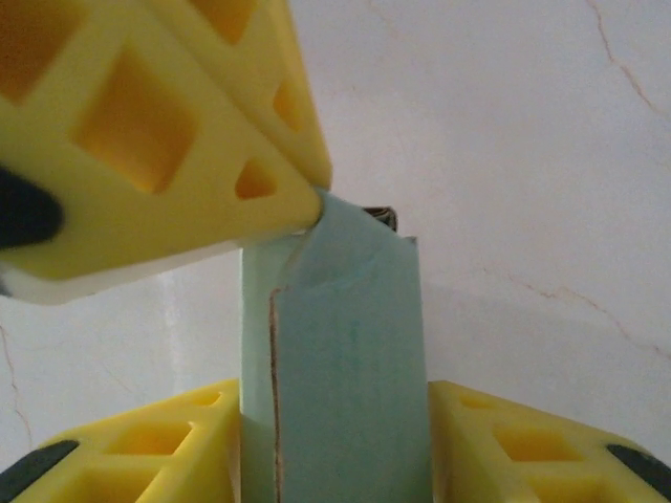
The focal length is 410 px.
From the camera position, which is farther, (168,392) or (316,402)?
(168,392)

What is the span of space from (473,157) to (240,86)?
18.4cm

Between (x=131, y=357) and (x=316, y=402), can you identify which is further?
(x=131, y=357)

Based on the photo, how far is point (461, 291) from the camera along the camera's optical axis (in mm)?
199

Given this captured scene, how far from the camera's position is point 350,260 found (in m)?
0.062

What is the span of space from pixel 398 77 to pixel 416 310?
0.180 m

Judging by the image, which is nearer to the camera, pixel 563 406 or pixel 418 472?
pixel 418 472

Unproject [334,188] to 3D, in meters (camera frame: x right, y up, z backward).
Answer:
(0.001, 0.033, -0.213)

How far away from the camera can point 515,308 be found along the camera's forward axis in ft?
0.642

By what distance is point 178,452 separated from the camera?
62mm

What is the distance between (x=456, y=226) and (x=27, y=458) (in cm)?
18.3

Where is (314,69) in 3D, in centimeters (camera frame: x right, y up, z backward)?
(-1.1, 9.9, -22.3)

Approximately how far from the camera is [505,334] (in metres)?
0.194

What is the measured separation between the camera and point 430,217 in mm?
206

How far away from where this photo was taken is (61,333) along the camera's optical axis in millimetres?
217

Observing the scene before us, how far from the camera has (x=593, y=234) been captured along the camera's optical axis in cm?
19.7

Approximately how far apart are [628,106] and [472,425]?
208 millimetres

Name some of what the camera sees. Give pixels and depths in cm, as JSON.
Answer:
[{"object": "box", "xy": [341, 367], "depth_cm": 5.9}]
